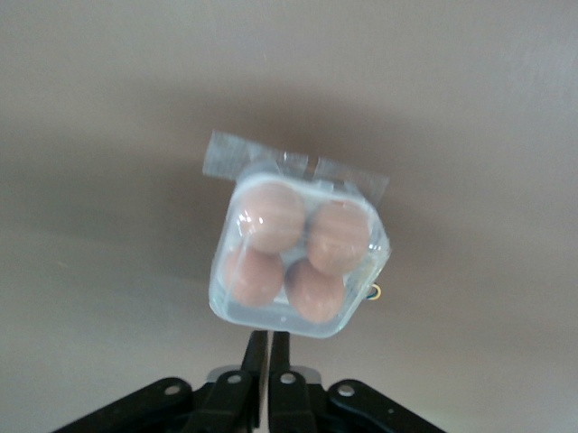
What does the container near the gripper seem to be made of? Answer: It seems to be made of clear plastic.
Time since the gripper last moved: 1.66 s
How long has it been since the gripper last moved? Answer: It has been 1.66 s since the gripper last moved.
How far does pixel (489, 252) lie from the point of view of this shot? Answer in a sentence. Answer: The depth is 30.2 centimetres.
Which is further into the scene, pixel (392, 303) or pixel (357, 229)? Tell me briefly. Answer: Looks like pixel (392, 303).
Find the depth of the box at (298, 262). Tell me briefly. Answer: Depth: 25.0 centimetres.
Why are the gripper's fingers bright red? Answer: The gripper's fingers are not red; they are black.
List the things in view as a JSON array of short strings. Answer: ["clear package of brown eggs", "black gripper", "plain pale surface"]
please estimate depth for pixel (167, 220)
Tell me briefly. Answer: Looks like 25.6 centimetres.
